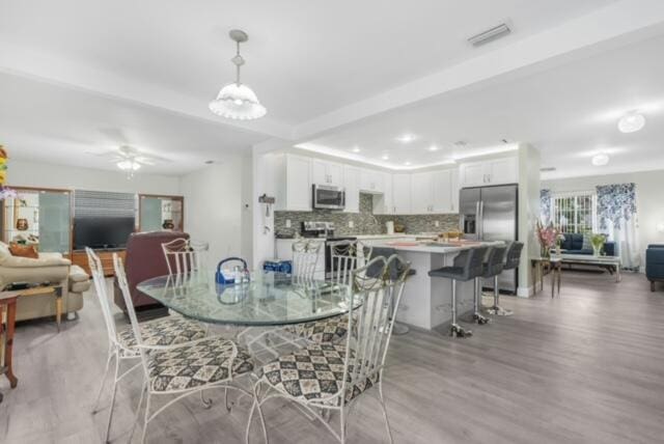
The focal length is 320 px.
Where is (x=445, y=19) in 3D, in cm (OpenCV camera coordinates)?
(73, -130, 205)

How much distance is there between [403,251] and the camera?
12.0 feet

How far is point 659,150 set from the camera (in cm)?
591

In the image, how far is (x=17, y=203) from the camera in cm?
615

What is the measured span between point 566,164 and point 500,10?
21.3 ft

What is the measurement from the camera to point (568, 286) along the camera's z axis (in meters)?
5.96

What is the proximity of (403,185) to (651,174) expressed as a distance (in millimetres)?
5975

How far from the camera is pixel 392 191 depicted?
285 inches

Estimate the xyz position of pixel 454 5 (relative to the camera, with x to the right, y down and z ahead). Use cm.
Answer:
(74, -130, 192)

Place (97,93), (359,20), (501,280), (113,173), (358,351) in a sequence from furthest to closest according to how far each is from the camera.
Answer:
(113,173) > (501,280) > (97,93) > (359,20) > (358,351)

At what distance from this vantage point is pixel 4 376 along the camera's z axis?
239 cm

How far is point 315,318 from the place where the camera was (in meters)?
1.68

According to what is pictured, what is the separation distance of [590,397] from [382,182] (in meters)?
5.29

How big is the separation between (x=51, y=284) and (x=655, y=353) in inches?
241

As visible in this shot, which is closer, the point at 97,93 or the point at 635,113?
the point at 97,93

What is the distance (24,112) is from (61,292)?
2.03 metres

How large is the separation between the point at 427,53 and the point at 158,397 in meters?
3.17

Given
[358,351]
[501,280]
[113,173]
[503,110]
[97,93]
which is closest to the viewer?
[358,351]

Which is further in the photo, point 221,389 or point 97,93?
point 97,93

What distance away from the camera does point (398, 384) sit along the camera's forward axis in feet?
7.54

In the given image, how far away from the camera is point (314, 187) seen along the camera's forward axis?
18.2 ft

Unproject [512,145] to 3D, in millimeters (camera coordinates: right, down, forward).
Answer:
(2940, -1245, 5211)
